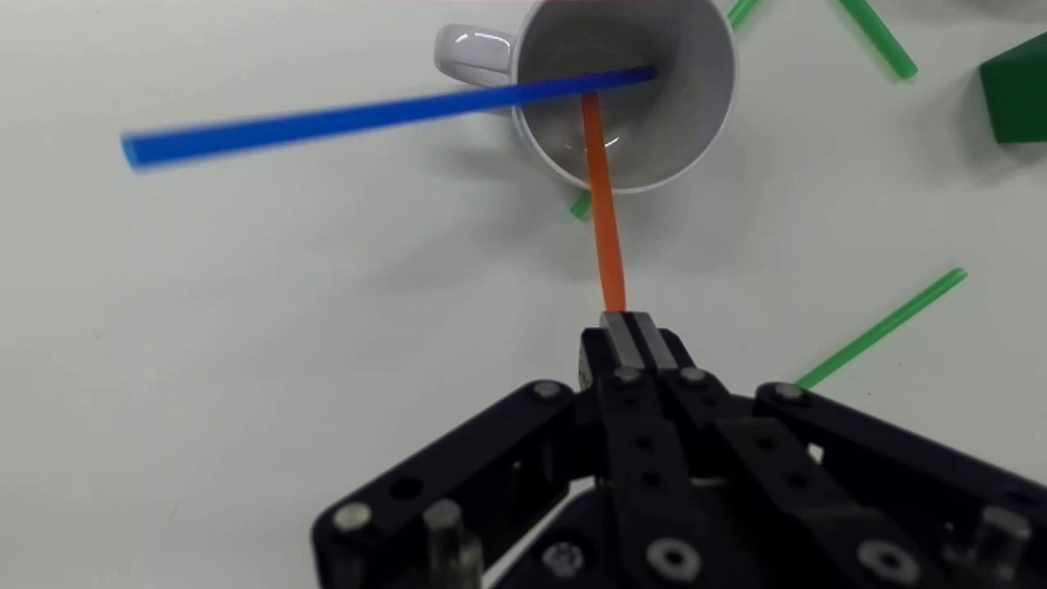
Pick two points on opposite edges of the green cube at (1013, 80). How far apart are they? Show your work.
True size: about 5.2 cm
Opposite edges: (1013, 48), (1013, 142)
Apparent size = 142 - 48 = 94 px
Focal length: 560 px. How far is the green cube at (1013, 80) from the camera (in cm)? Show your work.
Depth = focal length * true size / apparent size = 560 * 5.2 / 94 = 31.0 cm
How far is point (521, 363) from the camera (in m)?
0.353
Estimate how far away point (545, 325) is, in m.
0.348
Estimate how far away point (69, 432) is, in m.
0.347
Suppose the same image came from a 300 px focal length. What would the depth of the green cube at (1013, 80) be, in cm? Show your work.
Depth = focal length * true size / apparent size = 300 * 5.2 / 94 = 16.6 cm
